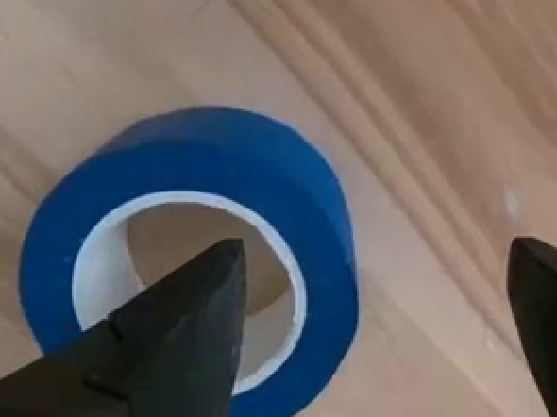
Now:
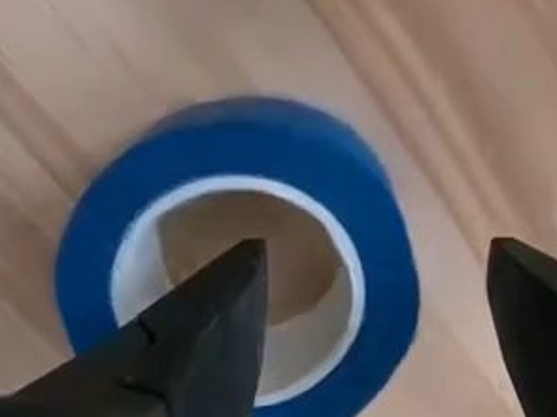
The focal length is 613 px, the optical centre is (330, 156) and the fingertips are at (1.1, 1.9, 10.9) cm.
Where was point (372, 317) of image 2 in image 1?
[315, 315]
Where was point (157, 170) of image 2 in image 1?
[110, 184]
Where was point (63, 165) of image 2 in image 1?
[32, 182]
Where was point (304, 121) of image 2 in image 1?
[244, 132]
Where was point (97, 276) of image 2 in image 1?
[59, 283]
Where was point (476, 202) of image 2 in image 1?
[423, 192]
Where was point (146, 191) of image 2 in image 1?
[100, 204]
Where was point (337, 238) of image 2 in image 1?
[276, 245]
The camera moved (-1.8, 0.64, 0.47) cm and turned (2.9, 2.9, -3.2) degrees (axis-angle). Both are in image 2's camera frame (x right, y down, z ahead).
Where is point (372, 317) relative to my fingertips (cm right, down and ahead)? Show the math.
In image 1: (315, 315)
Lens distortion: small
Corrected for the turn = (315, 315) rotated by (-2.9, -2.9, 3.2) degrees = (274, 347)
Parallax in x = 274 - 372 = -98 px
Pixels from centre = 274 - 330 = -56 px
Depth = (focal length * move right - pixels from centre * move ahead) / parallax = (613 * (-1.8) - (-56) * 0.47) / (-98) = (-1103.4 - (-26.32)) / (-98) = -1077.08 / (-98) = 11.0 cm
Right of the camera = (x - centre x) * depth / focal length = (372 - 330) * 11.0 / 613 = 0.8 cm
Down from the camera = (y - centre y) * depth / focal length = (317 - 156) * 11.0 / 613 = 2.9 cm
From the fingertips = (right, down, depth) - fingertips = (0.8, 2.9, 11.0) - (1.1, 1.9, 10.9) = (-0.3, 1.0, 0.1) cm
Between the fingers? yes
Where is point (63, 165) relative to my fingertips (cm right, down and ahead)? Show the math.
In image 1: (32, 182)
Lens distortion: small
Corrected for the turn = (32, 182) rotated by (-2.9, -2.9, 3.2) degrees = (-10, 196)
Parallax in x = -10 - 63 = -73 px
Pixels from centre = -10 - 330 = -340 px
Depth = (focal length * move right - pixels from centre * move ahead) / parallax = (613 * (-1.8) - (-340) * 0.47) / (-73) = (-1103.4 - (-159.8)) / (-73) = -943.6 / (-73) = 12.9 cm
Right of the camera = (x - centre x) * depth / focal length = (63 - 330) * 12.9 / 613 = -5.6 cm
Down from the camera = (y - centre y) * depth / focal length = (165 - 156) * 12.9 / 613 = 0.2 cm
From the fingertips = (right, down, depth) - fingertips = (-5.6, 0.2, 12.9) - (1.1, 1.9, 10.9) = (-6.7, -1.7, 2.0) cm
Between the fingers? no
